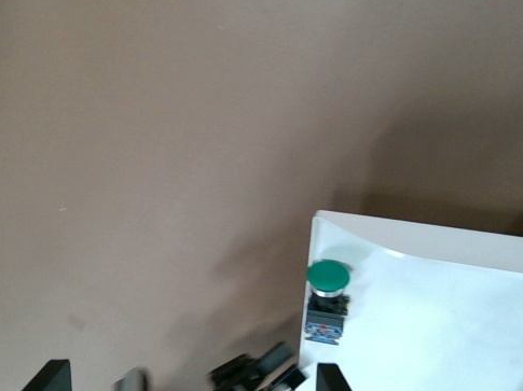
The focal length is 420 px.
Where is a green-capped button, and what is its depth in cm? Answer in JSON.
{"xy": [328, 276], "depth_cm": 37.6}
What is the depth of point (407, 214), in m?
0.421
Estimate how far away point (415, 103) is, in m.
0.370
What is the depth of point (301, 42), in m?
0.373
